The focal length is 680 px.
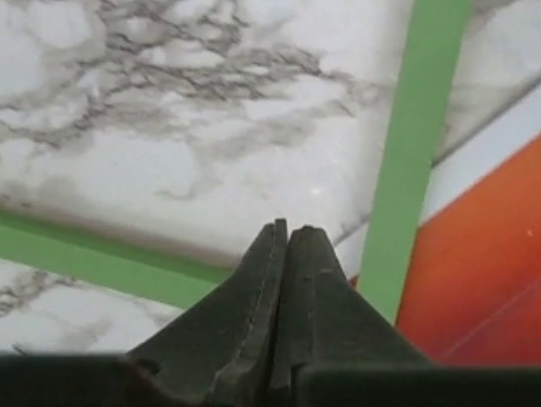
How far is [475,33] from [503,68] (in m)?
0.018

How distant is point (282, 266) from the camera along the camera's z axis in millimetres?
123

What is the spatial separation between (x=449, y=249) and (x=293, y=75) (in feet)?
0.349

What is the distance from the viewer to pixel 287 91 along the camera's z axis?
0.302 metres

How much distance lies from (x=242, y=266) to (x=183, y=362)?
0.039 m

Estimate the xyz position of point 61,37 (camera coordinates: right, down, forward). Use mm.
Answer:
(-98, -78, 324)

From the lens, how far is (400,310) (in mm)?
332

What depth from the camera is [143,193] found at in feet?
1.149

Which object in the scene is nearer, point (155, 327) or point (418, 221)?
point (418, 221)

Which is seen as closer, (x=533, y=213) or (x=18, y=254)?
(x=533, y=213)

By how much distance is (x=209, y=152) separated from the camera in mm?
328

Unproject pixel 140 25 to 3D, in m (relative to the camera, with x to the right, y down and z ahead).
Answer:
(-0.059, -0.081, 0.309)

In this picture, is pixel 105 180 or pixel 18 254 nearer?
pixel 105 180

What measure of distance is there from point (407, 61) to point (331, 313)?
0.655 feet

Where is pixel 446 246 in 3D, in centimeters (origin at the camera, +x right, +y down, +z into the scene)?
(8.1, 1.9, 30.9)

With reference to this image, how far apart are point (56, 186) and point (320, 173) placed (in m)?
0.143

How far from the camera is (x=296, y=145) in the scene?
1.025 ft

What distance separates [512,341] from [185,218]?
0.171 m

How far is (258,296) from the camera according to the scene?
0.102 metres

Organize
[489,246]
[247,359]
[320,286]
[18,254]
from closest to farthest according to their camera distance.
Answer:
[247,359] < [320,286] < [489,246] < [18,254]

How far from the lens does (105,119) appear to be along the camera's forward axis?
337mm

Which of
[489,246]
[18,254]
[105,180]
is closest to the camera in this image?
[489,246]

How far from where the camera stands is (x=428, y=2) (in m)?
0.260
